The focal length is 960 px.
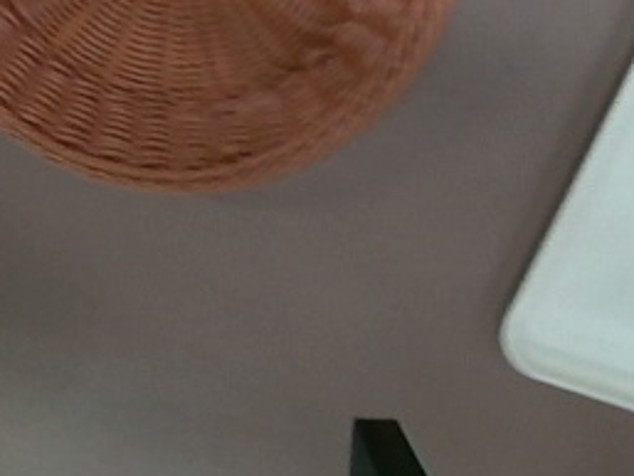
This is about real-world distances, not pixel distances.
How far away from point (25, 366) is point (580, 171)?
14.61 inches

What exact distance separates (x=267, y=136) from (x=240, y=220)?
8.4 cm

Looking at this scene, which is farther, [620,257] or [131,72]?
[620,257]

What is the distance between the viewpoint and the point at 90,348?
2.068 ft

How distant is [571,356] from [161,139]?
0.286 meters

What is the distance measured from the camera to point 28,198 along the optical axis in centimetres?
58.3

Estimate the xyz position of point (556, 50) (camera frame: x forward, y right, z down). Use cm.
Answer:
(54.9, 13.0, -10.5)

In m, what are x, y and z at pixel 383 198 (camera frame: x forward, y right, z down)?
(0.586, 0.037, -0.025)

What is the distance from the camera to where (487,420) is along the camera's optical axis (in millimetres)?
654

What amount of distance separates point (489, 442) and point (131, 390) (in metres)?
0.233

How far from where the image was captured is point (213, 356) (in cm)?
63.3

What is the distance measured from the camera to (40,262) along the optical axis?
60.3 cm

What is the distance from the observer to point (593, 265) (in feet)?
1.982

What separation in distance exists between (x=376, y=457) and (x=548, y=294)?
1.605 ft

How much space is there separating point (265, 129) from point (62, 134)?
0.369ft

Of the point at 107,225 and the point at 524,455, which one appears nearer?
the point at 107,225

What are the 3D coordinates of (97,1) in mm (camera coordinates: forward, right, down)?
(519, -123, -133)

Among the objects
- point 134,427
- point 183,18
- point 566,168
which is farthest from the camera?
point 134,427

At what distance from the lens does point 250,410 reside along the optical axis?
65.1 centimetres

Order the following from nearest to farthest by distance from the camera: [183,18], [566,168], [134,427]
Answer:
[183,18]
[566,168]
[134,427]

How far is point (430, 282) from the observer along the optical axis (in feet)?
2.003

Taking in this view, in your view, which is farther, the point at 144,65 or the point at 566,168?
the point at 566,168

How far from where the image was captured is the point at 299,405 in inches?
25.54
